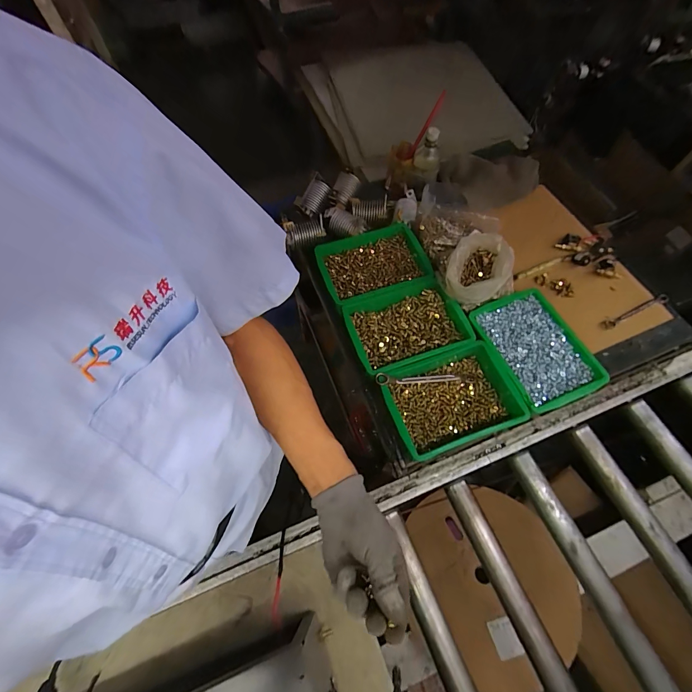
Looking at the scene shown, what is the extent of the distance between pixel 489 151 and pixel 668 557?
1078 millimetres

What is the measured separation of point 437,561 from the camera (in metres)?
0.805

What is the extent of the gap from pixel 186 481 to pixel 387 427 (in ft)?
1.550

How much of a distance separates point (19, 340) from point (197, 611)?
627 millimetres

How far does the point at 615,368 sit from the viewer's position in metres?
0.773

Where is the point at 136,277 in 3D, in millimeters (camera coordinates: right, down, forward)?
(-128, -42, 211)

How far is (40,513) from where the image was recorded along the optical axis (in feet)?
0.591

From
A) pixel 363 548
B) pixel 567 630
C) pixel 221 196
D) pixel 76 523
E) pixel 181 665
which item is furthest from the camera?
pixel 567 630

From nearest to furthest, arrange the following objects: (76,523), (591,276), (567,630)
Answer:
(76,523) → (567,630) → (591,276)

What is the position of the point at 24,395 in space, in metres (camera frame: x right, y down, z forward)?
(-0.148, 0.023, 0.159)

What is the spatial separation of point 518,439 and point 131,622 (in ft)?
2.235

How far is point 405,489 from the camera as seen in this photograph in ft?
2.184

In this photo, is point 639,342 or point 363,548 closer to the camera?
point 363,548

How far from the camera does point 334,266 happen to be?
2.802 ft

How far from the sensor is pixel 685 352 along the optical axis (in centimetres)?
79.6

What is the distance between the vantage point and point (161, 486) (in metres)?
0.260

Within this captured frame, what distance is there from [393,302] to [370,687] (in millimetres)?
690

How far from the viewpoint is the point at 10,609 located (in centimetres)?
18.8

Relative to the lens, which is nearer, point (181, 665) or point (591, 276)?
point (181, 665)

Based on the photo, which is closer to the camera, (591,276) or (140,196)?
(140,196)

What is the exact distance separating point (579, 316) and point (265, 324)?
0.755 m

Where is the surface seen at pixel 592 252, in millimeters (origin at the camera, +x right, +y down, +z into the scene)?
(642, -244, 899)

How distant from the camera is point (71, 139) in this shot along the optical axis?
0.167 m
